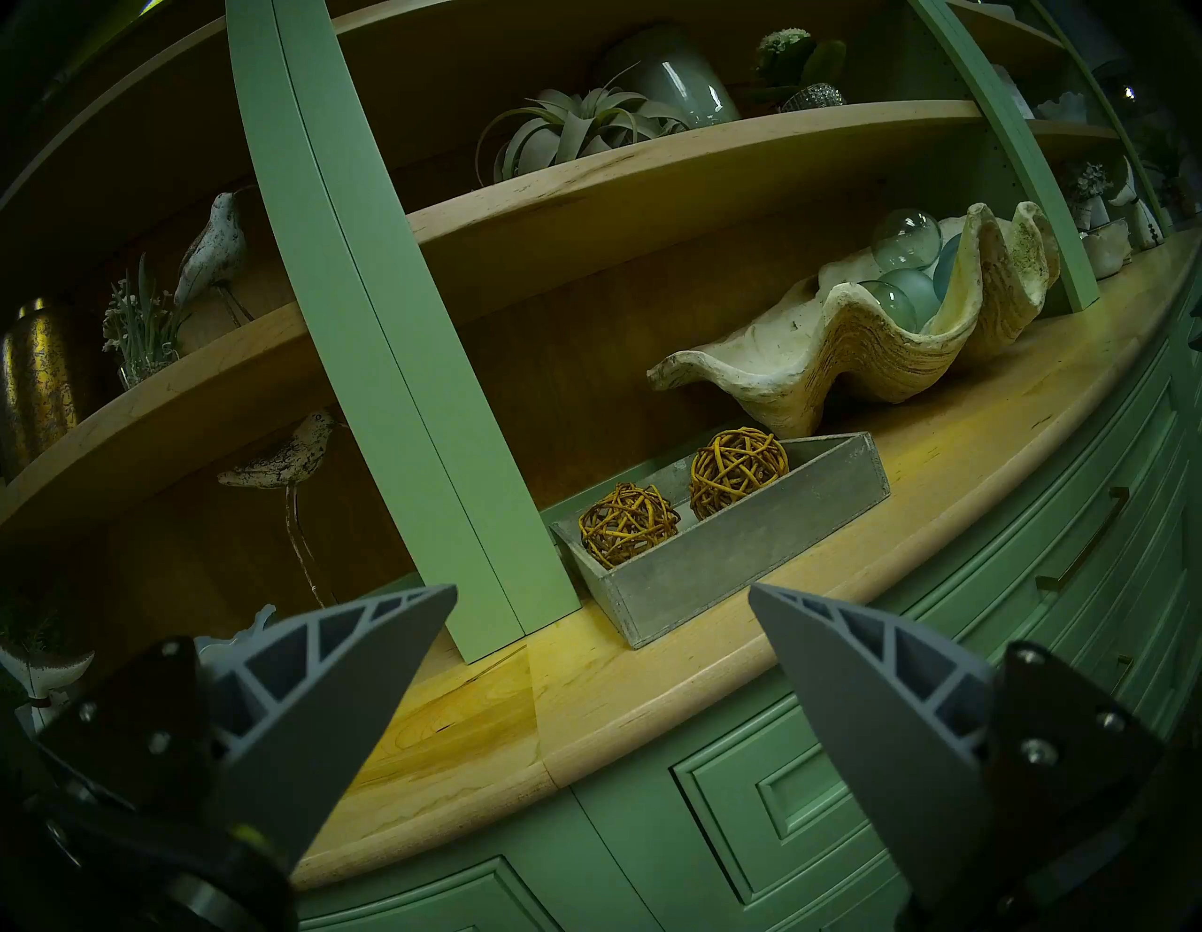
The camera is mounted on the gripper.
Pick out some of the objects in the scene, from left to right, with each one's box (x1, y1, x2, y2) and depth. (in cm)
- bird figurine: [174, 188, 254, 326], 39.9 cm
- bird figurine: [217, 409, 337, 607], 53.0 cm
- green air plant: [476, 86, 688, 185], 44.3 cm
- gray wooden tray: [552, 433, 890, 648], 29.4 cm
- brown wicker ball: [578, 482, 679, 569], 34.9 cm
- white giant clam shell: [647, 202, 1059, 439], 60.6 cm
- brown wicker ball: [690, 427, 789, 520], 32.6 cm
- green air plant: [750, 28, 846, 103], 50.3 cm
- glass ball: [860, 280, 917, 333], 48.6 cm
- glass ball: [872, 209, 942, 272], 56.8 cm
- glass ball: [881, 268, 941, 333], 53.3 cm
- glass ball: [932, 233, 961, 302], 46.0 cm

